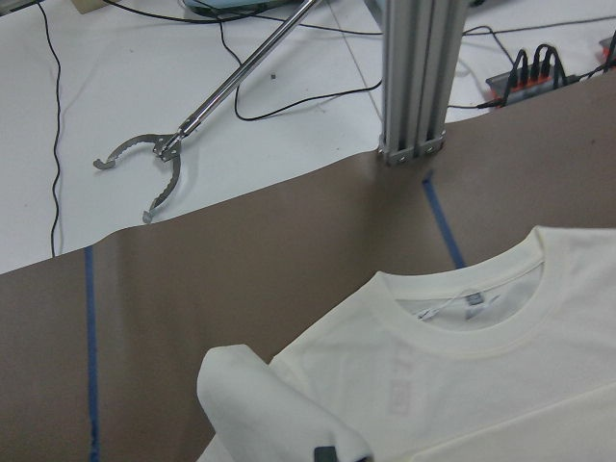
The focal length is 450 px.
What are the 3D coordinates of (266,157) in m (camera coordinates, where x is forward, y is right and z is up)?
(0.683, -0.065, 0.116)

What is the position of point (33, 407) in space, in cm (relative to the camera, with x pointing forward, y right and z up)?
(46.8, -28.9, -18.3)

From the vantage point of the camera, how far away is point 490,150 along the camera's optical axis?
0.51 metres

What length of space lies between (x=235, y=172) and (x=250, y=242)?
0.20m

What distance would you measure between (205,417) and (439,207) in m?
0.32

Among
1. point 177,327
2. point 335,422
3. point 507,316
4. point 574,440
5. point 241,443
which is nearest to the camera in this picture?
point 335,422

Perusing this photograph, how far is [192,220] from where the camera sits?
1.746 feet

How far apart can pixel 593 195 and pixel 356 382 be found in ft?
1.02

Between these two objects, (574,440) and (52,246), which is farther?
(52,246)

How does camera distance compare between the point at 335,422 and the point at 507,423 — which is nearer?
the point at 335,422

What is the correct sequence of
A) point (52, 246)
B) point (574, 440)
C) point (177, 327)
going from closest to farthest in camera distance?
point (574, 440) < point (177, 327) < point (52, 246)

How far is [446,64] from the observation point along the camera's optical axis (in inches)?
15.66

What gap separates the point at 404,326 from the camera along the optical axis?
440 mm

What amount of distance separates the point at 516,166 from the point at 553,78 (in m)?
0.18

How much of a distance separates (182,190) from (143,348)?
0.920 ft

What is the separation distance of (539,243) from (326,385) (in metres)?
0.26

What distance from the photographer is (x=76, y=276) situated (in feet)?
1.73

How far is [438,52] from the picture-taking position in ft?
1.25

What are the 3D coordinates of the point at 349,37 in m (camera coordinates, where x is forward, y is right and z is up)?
(0.758, 0.070, 0.333)

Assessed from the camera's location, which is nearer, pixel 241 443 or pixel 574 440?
pixel 241 443

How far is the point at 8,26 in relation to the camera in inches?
36.57

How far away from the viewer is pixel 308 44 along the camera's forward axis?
2.514 ft

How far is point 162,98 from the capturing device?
77.0 cm
